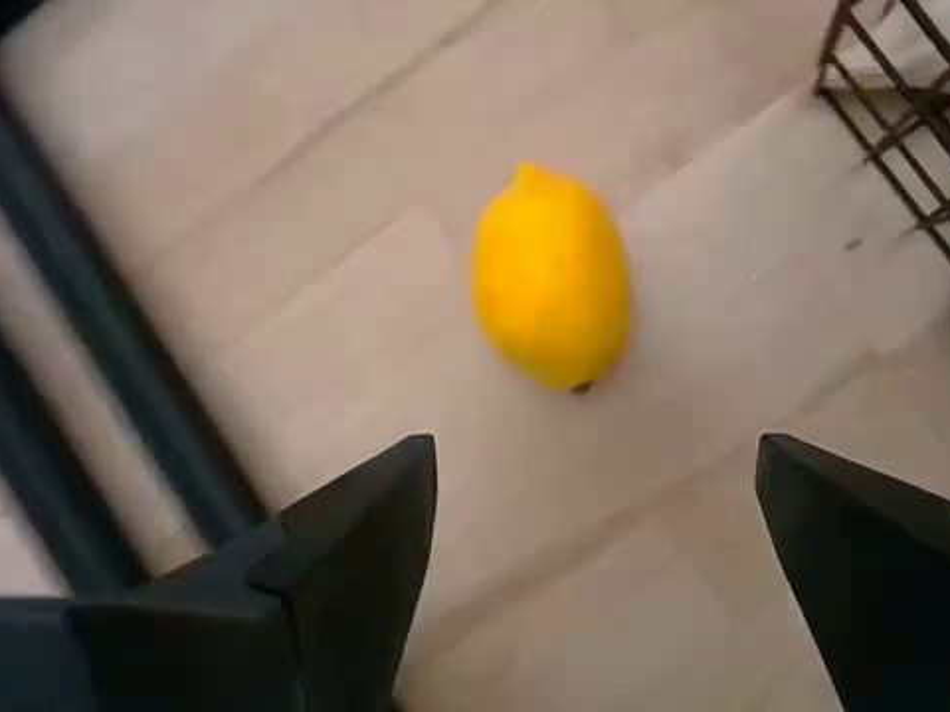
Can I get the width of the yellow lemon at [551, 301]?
I'd estimate 4.7cm.
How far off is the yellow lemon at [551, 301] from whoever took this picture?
I'd estimate 18.4cm.
